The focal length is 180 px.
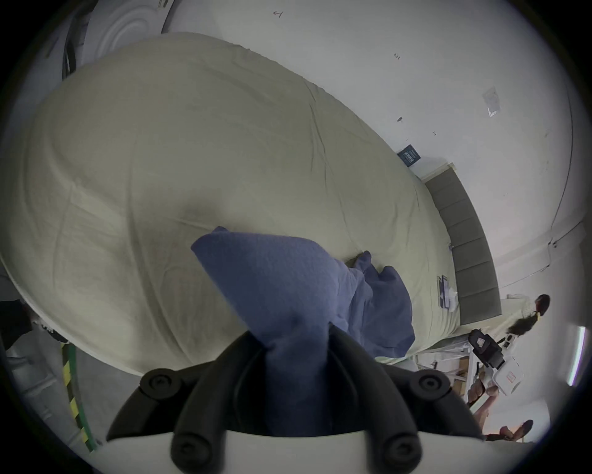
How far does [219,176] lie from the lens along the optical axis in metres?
0.235

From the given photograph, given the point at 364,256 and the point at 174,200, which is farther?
the point at 364,256

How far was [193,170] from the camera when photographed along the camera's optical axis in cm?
21.5

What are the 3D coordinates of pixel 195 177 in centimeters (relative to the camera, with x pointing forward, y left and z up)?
(21.3, 14.3, 8.5)

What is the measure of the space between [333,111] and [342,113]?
0.340 ft

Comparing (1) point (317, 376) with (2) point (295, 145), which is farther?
(2) point (295, 145)

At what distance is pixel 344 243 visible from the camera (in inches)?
12.64

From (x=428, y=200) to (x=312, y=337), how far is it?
118.9 cm

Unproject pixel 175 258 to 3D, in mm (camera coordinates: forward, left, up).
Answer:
(171, 139, -24)

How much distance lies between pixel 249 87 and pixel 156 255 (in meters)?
0.501

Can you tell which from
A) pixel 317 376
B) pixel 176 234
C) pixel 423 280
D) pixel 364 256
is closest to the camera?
pixel 317 376

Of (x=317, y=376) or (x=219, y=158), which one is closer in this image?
(x=317, y=376)

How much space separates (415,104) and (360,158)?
85.3 centimetres

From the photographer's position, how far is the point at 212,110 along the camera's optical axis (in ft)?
0.885

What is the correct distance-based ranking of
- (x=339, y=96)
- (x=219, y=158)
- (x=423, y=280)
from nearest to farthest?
(x=219, y=158)
(x=423, y=280)
(x=339, y=96)

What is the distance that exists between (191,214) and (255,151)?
166mm

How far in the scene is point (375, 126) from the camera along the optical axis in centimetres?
97.2

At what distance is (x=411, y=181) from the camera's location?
82.0 centimetres

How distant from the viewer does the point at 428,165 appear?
3.743 ft

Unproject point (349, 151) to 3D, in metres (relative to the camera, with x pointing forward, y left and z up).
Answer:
(0.495, -0.167, 0.274)

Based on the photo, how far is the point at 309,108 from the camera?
49.5cm

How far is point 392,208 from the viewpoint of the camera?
1.649 ft

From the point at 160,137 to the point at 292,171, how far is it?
24.7 cm
